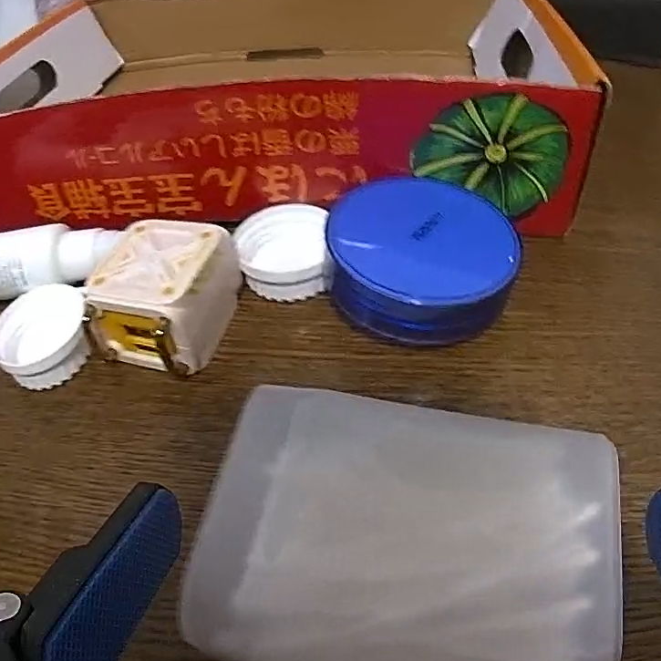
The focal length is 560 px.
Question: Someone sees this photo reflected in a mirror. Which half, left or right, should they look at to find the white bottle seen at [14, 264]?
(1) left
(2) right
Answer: (2) right

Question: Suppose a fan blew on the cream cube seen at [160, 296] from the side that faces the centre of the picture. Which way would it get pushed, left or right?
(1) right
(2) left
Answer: (2) left

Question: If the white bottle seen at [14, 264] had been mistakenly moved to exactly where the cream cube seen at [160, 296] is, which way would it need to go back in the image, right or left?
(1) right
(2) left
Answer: (2) left

